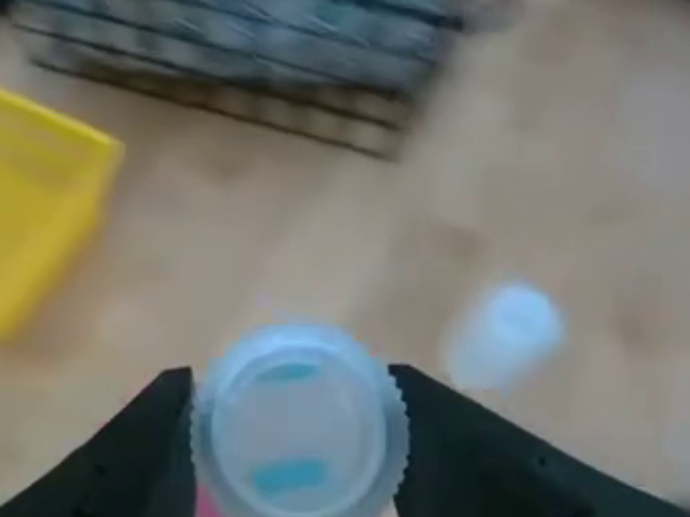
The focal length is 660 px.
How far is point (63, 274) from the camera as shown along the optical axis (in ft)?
1.03

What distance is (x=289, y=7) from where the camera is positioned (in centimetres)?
31.9

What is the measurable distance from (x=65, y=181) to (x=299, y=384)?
285 millimetres

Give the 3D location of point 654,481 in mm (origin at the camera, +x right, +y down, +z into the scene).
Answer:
(137, 101, 320)

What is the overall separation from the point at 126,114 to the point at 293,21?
0.12 meters

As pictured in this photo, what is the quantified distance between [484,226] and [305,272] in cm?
10.5

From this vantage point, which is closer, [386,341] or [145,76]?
[386,341]

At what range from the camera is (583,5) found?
0.49 metres

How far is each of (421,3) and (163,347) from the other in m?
0.21

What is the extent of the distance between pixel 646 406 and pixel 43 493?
0.33 metres

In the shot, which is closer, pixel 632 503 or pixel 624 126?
pixel 632 503

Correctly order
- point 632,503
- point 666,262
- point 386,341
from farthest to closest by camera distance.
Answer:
1. point 666,262
2. point 386,341
3. point 632,503

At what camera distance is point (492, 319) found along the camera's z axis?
286 mm

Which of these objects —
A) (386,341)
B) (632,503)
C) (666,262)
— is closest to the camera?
(632,503)

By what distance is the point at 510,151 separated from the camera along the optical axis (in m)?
0.41

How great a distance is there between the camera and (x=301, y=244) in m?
0.35

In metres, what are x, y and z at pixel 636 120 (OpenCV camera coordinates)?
(0.174, -0.084, 0.439)

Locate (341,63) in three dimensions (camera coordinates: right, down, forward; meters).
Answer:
(-0.003, -0.105, 0.362)

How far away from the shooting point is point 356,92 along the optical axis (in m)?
0.41

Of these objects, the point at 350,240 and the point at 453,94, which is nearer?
the point at 350,240

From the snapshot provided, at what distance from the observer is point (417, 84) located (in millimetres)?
396

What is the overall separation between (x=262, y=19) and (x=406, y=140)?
4.67 inches

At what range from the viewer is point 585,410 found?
0.33 metres
